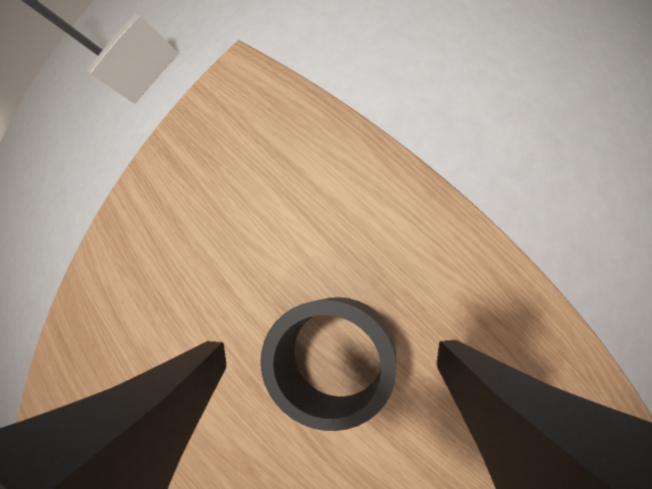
For the spot at x=260, y=127 and the spot at x=513, y=78, which is farther from the camera?
Answer:
Looks like the spot at x=513, y=78.
Give the range difference of the spot at x=475, y=270 relative to the spot at x=296, y=414.
Answer:
Just about 30 millimeters.
From where this photo was taken, how far away is the spot at x=526, y=126?
Answer:
It's roughly 978 millimeters from the lens.
Quick one: depth of the spot at x=394, y=421?
Answer:
The spot at x=394, y=421 sits about 226 millimeters away.
